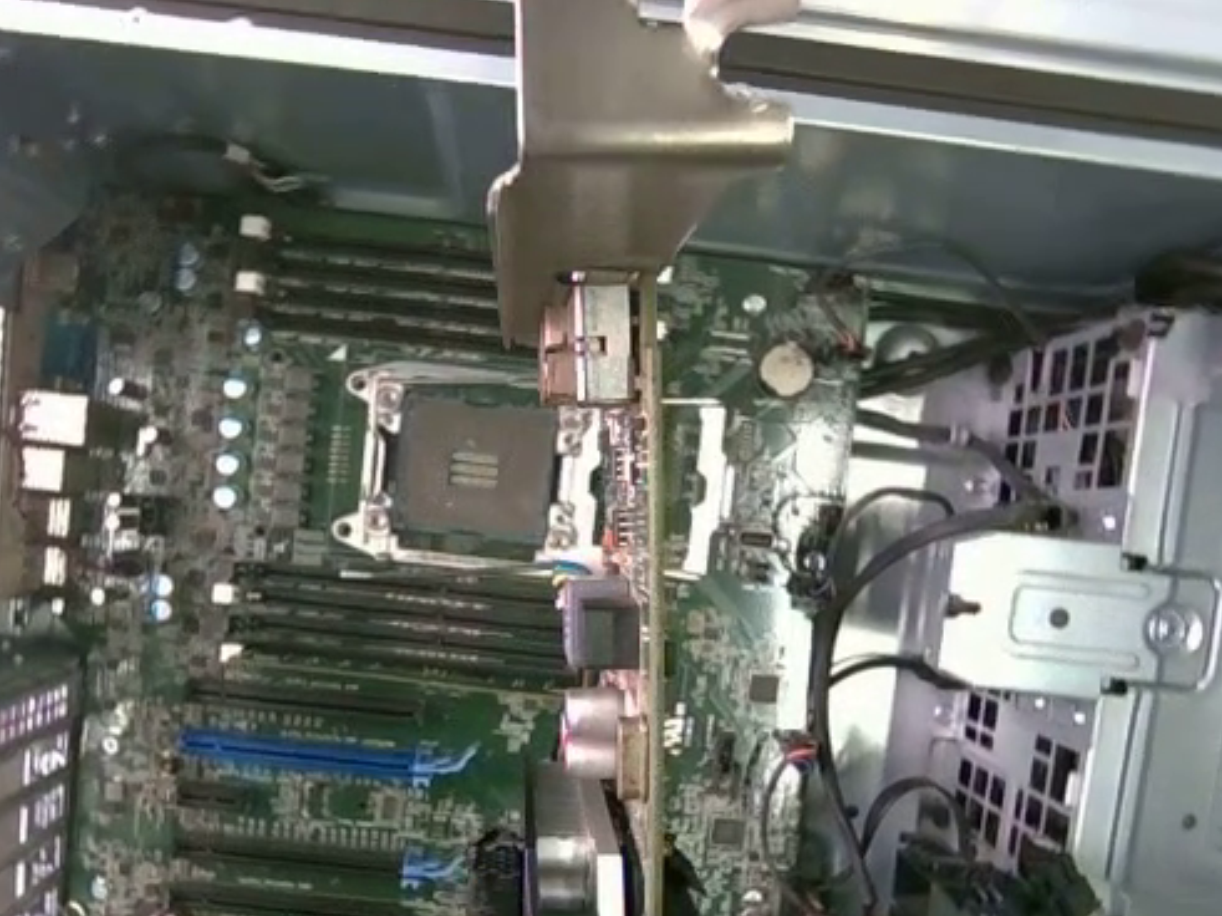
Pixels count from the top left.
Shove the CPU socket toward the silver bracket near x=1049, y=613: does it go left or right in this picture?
right
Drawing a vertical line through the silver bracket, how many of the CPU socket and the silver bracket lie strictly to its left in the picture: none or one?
one
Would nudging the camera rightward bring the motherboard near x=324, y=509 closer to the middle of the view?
no
